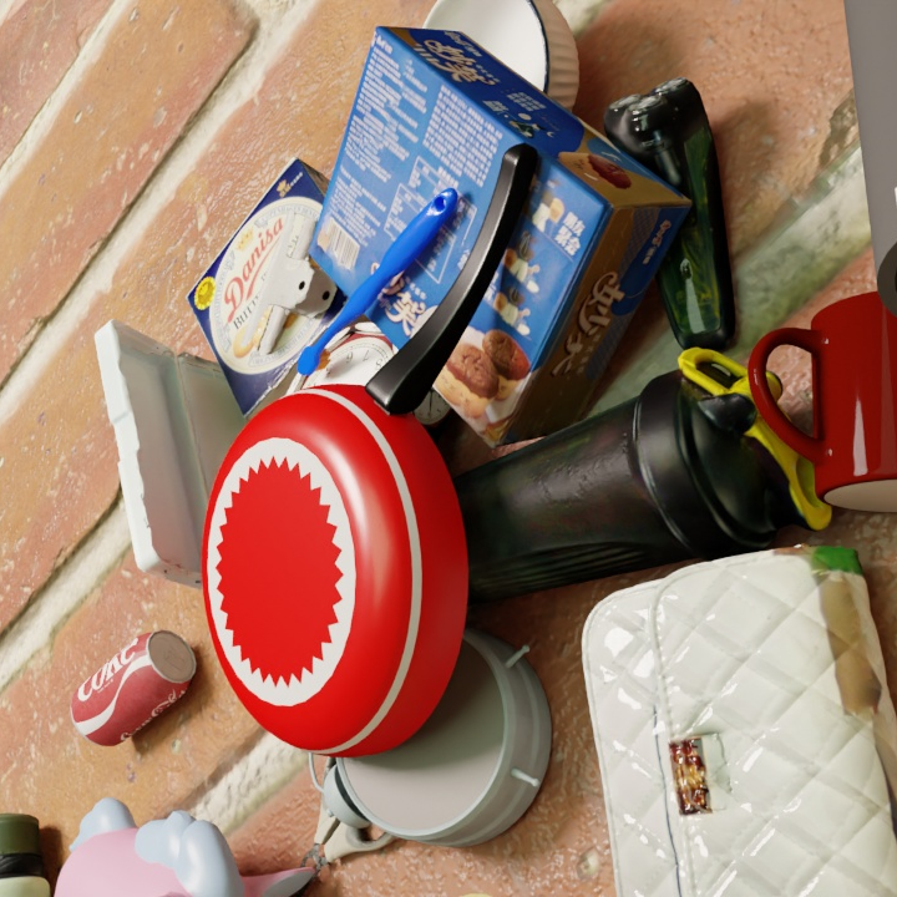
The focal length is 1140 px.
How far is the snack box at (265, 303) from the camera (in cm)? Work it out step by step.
Opposite edges: (302, 161), (244, 413)
Actual size ≈ 18.9 cm
Size in pixels = √((302 − 244)² + (413 − 161)²) = 259 px
Distance from the camera = focal length × actual size / size in pixels = 1140 × 18.9 / 259 = 83.2 cm
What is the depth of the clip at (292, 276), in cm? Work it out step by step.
Opposite edges: (297, 215), (268, 355)
Actual size ≈ 9.7 cm
Size in pixels = √((297 − 268)² + (355 − 215)²) = 143 px
Distance from the camera = focal length × actual size / size in pixels = 1140 × 9.7 / 143 = 77.3 cm
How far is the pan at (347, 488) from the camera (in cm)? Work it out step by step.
Opposite edges: (505, 152), (412, 736)
Actual size ≈ 31.7 cm
Size in pixels = √((505 − 412)² + (736 − 152)²) = 591 px
Distance from the camera = focal length × actual size / size in pixels = 1140 × 31.7 / 591 = 61.1 cm
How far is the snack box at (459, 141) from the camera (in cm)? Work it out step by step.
Opposite edges: (344, 130), (621, 335)
Actual size ≈ 19.8 cm
Size in pixels = √((621 − 344)² + (335 − 130)²) = 345 px
Distance from the camera = focal length × actual size / size in pixels = 1140 × 19.8 / 345 = 65.4 cm
